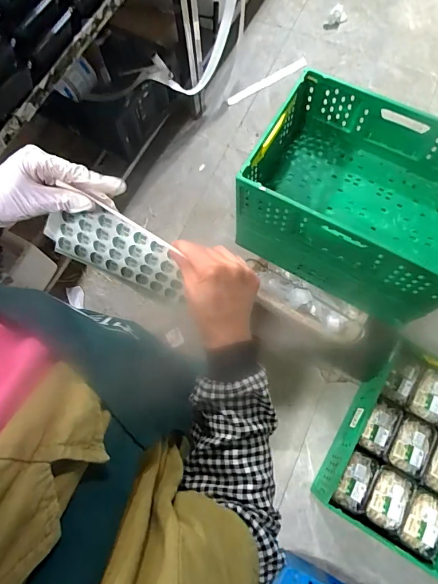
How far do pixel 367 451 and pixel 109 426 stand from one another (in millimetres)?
1283

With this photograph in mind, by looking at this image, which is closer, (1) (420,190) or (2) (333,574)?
(1) (420,190)

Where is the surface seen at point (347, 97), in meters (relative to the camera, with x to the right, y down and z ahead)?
(0.362, -0.548, 1.064)

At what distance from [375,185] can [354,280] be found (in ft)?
1.04

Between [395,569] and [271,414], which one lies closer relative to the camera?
[271,414]

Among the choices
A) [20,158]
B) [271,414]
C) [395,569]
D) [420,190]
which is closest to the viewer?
[20,158]

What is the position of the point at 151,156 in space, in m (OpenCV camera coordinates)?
(-0.350, -0.704, 1.956)

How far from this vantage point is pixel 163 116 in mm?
1636

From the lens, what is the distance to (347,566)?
135.1 cm

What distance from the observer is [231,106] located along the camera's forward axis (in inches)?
78.86

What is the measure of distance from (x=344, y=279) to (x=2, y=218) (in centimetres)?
96.8

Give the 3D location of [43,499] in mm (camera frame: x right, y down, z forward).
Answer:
(-84, 99, 180)

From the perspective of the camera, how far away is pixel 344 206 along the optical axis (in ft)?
3.79

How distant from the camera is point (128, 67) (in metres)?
1.64

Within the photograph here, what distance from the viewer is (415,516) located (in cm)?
124.8

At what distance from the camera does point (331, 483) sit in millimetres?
1261

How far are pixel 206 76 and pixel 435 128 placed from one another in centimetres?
111.5

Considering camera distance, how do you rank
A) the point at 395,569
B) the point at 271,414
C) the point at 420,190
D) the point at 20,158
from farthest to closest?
the point at 395,569
the point at 420,190
the point at 271,414
the point at 20,158

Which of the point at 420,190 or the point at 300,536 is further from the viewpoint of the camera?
the point at 300,536

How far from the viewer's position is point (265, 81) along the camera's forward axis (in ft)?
6.70

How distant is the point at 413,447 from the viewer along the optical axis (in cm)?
131.9

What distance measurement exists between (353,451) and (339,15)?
88.88 inches

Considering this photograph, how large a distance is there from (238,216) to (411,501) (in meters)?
1.11
